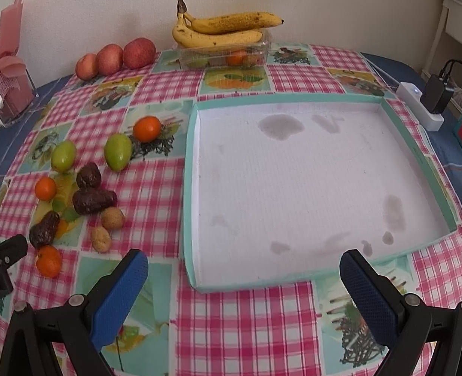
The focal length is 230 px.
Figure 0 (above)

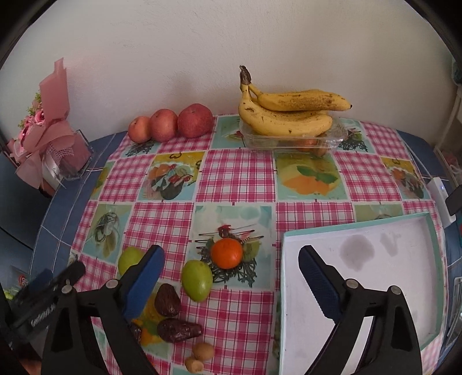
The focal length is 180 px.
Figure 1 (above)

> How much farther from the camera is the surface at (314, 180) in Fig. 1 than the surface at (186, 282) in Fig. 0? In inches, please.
2.6in
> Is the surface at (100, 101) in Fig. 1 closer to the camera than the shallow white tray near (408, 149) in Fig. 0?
no
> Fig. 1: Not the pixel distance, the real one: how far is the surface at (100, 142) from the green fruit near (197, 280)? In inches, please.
23.0in
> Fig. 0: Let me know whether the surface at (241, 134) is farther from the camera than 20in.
no
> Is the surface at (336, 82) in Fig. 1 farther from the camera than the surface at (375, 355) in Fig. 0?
yes
